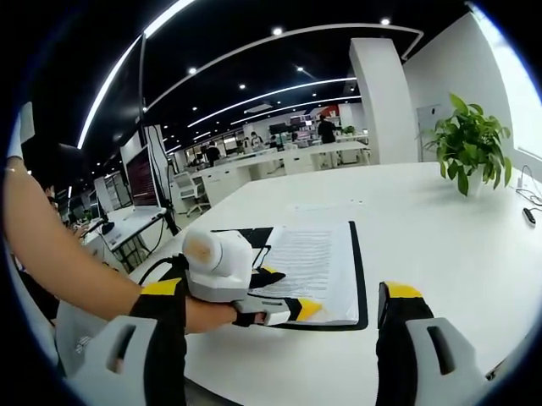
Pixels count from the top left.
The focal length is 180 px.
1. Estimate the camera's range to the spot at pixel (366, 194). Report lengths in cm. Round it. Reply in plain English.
In camera coordinates, the spot at pixel (366, 194) has a depth of 62 cm.
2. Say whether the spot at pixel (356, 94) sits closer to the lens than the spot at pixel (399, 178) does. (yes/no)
no
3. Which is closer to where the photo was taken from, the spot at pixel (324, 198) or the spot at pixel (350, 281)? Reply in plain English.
Of the spot at pixel (324, 198) and the spot at pixel (350, 281), the shallower in depth is the spot at pixel (350, 281).
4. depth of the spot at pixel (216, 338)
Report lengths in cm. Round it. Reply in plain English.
The depth of the spot at pixel (216, 338) is 22 cm.
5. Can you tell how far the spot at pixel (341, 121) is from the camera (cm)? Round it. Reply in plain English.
The camera is separated from the spot at pixel (341, 121) by 563 cm.
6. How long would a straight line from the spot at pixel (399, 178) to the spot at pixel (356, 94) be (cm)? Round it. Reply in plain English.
Going straight from the spot at pixel (399, 178) to the spot at pixel (356, 94) covers 636 cm.
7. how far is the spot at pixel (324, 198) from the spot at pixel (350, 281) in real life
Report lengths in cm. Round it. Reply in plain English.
From the spot at pixel (350, 281) to the spot at pixel (324, 198) it is 44 cm.
